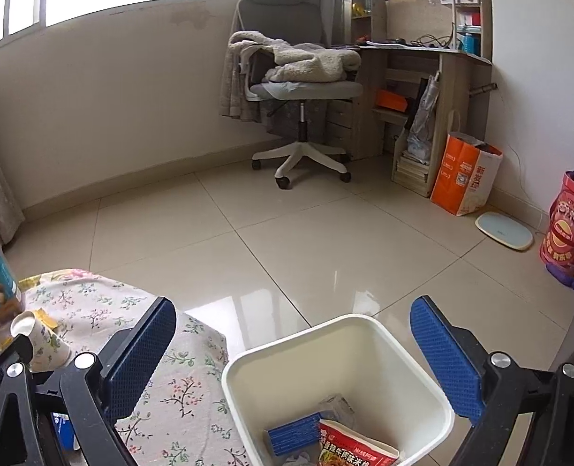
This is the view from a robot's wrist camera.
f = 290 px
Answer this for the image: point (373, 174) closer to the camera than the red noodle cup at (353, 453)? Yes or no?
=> No
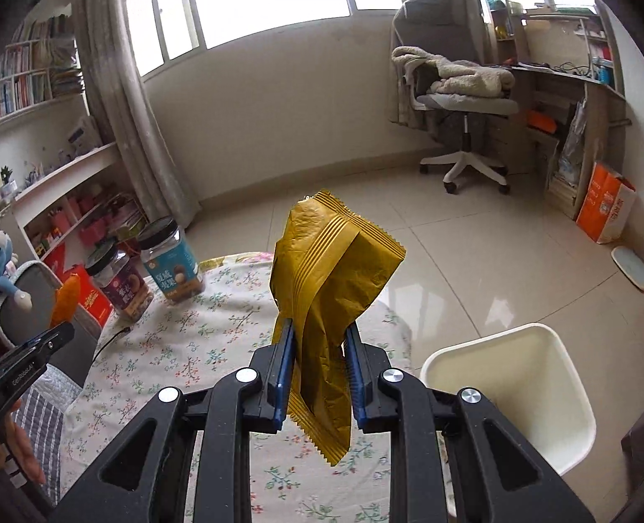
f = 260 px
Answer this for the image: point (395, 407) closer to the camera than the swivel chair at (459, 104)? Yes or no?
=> Yes
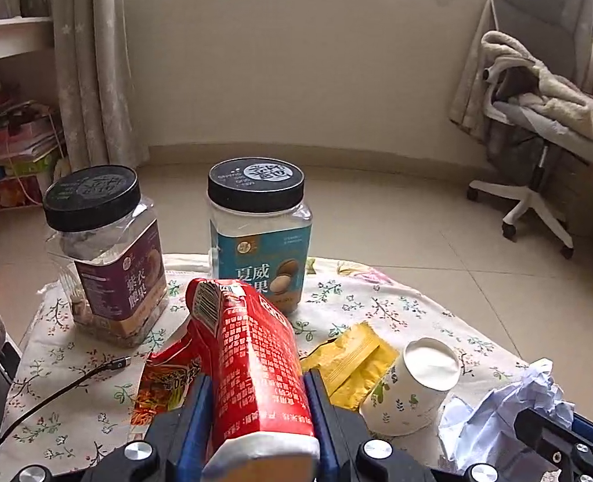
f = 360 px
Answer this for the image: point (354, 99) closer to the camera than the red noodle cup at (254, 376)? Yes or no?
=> No
